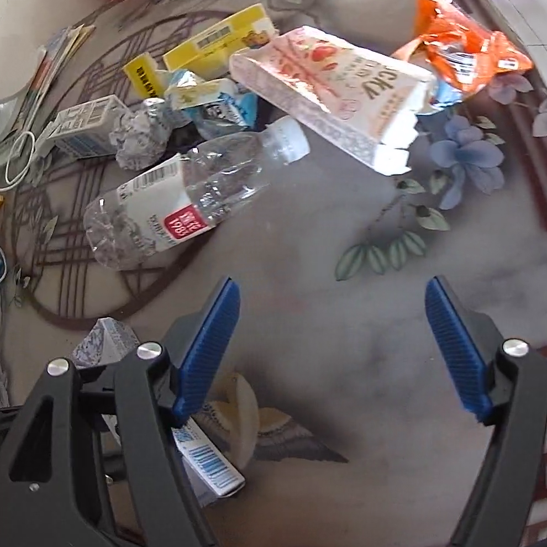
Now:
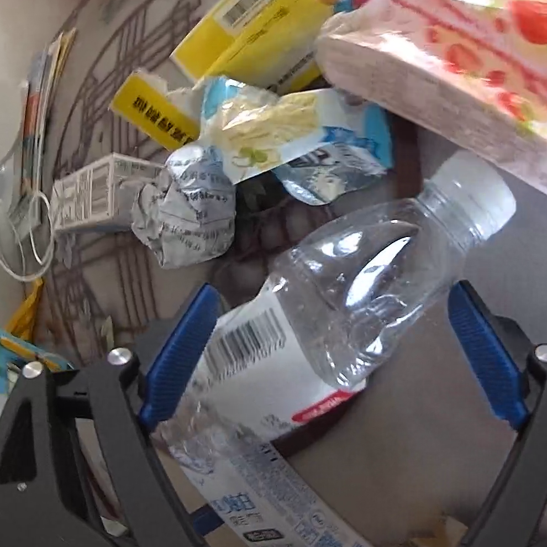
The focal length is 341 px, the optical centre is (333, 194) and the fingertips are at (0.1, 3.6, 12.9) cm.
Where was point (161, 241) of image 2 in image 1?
[123, 141]
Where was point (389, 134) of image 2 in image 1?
[256, 113]
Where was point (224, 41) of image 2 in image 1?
[192, 54]
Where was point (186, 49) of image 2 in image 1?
[171, 54]
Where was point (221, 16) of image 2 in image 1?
[196, 42]
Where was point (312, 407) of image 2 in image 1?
[178, 213]
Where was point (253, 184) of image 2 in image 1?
[182, 132]
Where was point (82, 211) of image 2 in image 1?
[79, 123]
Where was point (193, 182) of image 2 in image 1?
[154, 110]
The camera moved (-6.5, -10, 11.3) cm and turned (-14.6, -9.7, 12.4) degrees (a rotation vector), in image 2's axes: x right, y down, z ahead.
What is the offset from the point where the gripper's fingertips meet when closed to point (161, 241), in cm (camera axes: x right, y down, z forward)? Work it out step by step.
Same point in image 1: (123, 141)
Lens distortion: noticeable, but triangulation still works here
Without the rotation = (123, 141) rotated by (14.6, 9.7, -12.4) degrees = (171, 96)
Parallax in y = 96 - 241 = -145 px
Pixels from centre = 96 - 194 = -98 px
Depth = (focal length * move down - pixels from centre * move ahead) / parallax = (341 * (-10) - (-98) * 11.3) / (-145) = (-3410 - (-1107.4)) / (-145) = -2302.6 / (-145) = 15.9 cm
Right of the camera: about -8.9 cm
Down from the camera: about 2.4 cm
Offset = (right, down, depth) - fingertips = (-8.9, 2.4, 15.9) - (0.1, 3.6, 12.9) = (-9.0, -1.2, 3.0) cm
Between the fingers? no
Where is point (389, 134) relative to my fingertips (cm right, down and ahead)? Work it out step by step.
Same point in image 1: (256, 113)
Lens distortion: too large to triangulate
Depth: about 14.7 cm
Right of the camera = (x - centre x) * depth / focal length = (389 - 333) * 14.7 / 341 = 2.4 cm
Down from the camera = (y - centre y) * depth / focal length = (134 - 194) * 14.7 / 341 = -2.6 cm
Offset = (right, down, depth) - fingertips = (2.4, -2.6, 14.7) - (0.1, 3.6, 12.9) = (2.3, -6.2, 1.8) cm
Between the fingers? no
